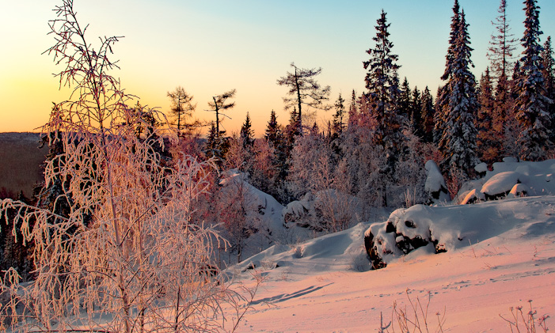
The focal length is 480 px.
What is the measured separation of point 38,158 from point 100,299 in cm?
6707

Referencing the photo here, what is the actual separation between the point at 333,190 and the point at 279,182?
12089mm

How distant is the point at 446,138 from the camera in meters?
29.9

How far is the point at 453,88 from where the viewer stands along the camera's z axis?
2916 centimetres

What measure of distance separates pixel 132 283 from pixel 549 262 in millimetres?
9547

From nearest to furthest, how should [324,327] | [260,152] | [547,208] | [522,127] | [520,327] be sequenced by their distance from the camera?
[520,327] < [324,327] < [547,208] < [522,127] < [260,152]

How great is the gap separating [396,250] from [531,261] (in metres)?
4.50

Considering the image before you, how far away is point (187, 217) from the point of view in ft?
14.9

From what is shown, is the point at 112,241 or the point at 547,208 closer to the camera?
the point at 112,241

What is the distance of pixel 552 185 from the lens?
20367mm

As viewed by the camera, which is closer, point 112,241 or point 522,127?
point 112,241

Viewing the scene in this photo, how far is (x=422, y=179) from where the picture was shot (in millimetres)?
30592

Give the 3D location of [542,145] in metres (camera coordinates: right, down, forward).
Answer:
(17.15, -1.39, 29.41)

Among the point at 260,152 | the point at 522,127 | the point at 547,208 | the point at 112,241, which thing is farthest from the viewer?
the point at 260,152

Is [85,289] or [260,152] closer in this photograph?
[85,289]

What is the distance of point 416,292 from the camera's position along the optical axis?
34.0 ft

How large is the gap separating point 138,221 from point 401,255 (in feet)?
37.6

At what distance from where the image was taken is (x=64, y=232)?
4306 millimetres

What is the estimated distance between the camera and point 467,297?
910 cm

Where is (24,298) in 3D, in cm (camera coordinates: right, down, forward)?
(-196, 101, 416)

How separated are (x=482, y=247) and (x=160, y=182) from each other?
413 inches

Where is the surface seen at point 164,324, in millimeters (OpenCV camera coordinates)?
(-920, 1308, 4357)

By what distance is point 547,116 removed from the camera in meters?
29.1
